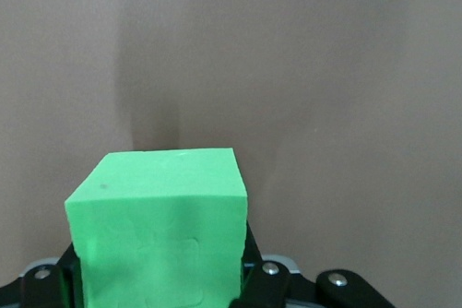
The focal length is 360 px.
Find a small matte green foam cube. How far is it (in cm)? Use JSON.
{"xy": [158, 218], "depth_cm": 11.5}
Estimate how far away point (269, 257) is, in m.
0.127
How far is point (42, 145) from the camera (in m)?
0.204
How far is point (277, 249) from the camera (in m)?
0.213
